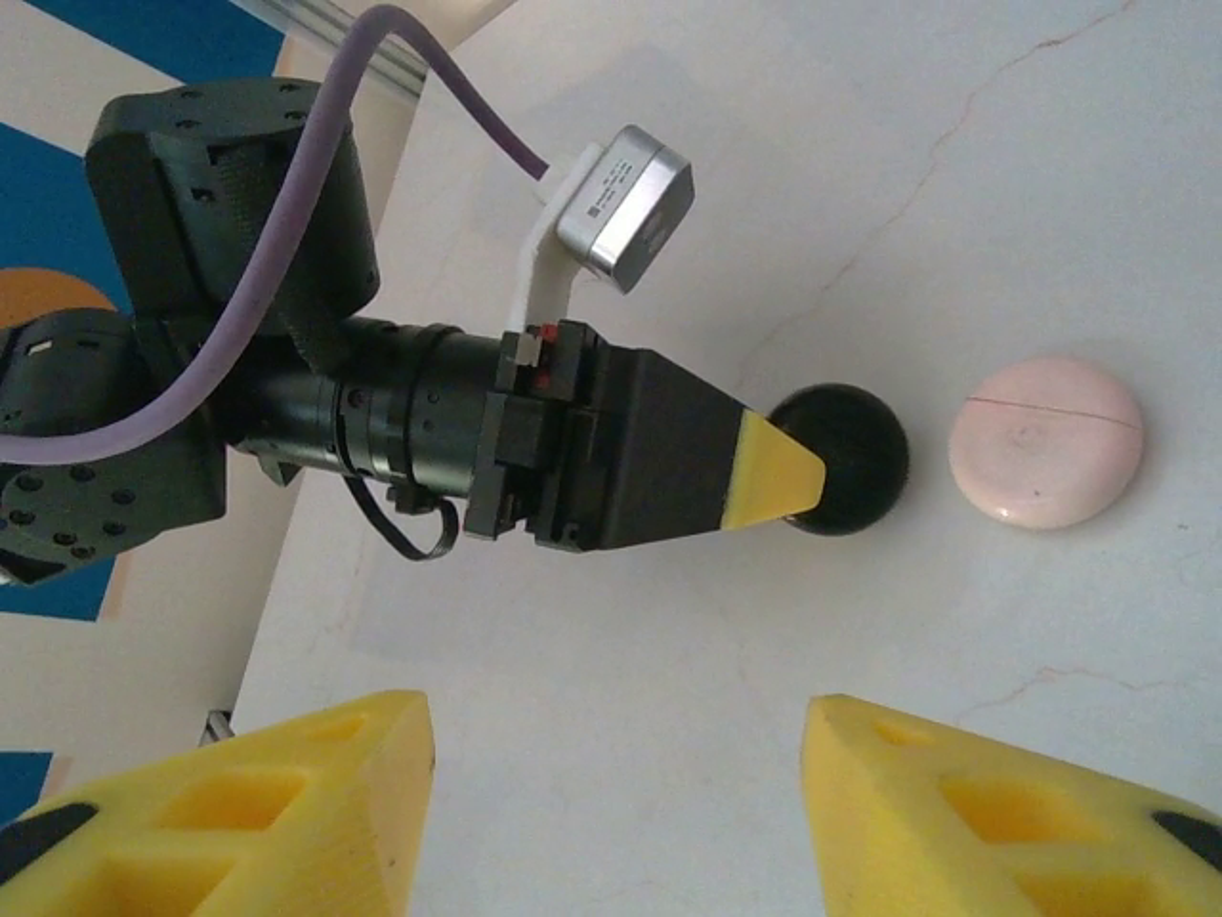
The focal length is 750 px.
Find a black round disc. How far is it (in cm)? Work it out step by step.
Position in the image: (837, 421)
Edges: (831, 385), (855, 530)
Apparent size = √((855 − 831)² + (530 − 385)²) = 147 px
Real size ≈ 4.9 cm
Depth = focal length × real size / apparent size = 750 × 4.9 / 147 = 25.0 cm
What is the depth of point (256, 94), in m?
0.212
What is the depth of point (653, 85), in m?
0.443
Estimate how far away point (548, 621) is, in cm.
38.3
